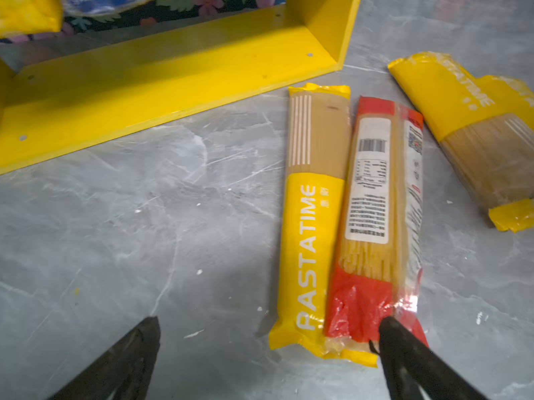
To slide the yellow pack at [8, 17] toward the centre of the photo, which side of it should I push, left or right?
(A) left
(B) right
A
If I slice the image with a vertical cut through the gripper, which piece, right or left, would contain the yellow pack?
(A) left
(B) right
A
